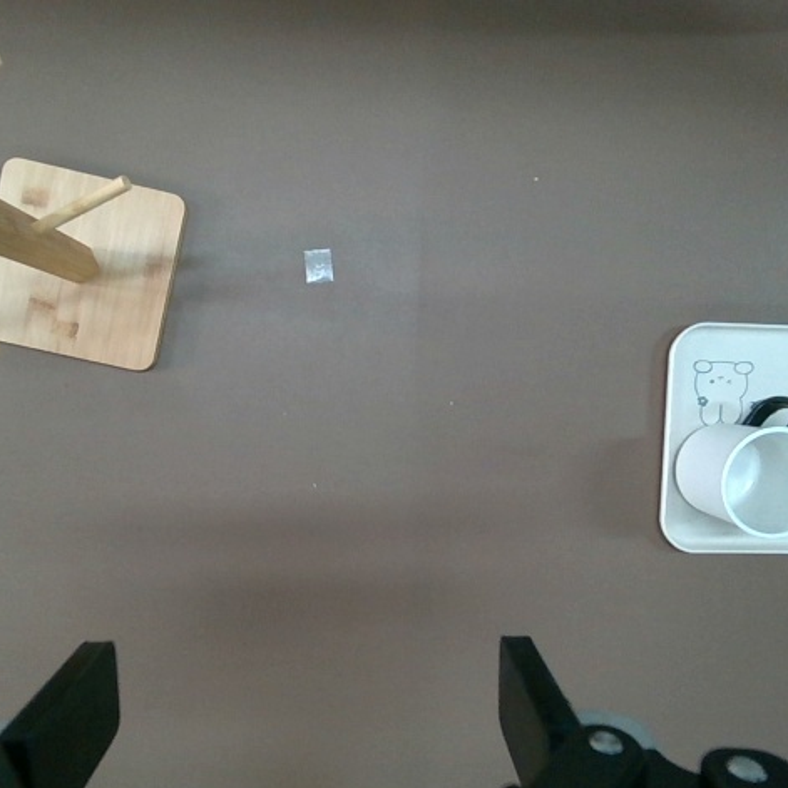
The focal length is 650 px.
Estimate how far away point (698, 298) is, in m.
0.610
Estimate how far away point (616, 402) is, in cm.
61.1
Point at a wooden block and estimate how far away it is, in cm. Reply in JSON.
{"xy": [107, 318], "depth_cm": 57.0}
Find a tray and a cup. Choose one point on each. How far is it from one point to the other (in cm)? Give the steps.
Tray: at (725, 367), depth ≈ 61.5 cm
Cup: at (752, 475), depth ≈ 62.3 cm
Gap across the image ≈ 10.9 cm
Depth gap = 62.3 − 61.5 = 0.8 cm
Distance = √(gap across the image² + depth gap²) = √(10.9² + 0.8²) = 10.9 cm
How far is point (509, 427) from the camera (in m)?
0.606
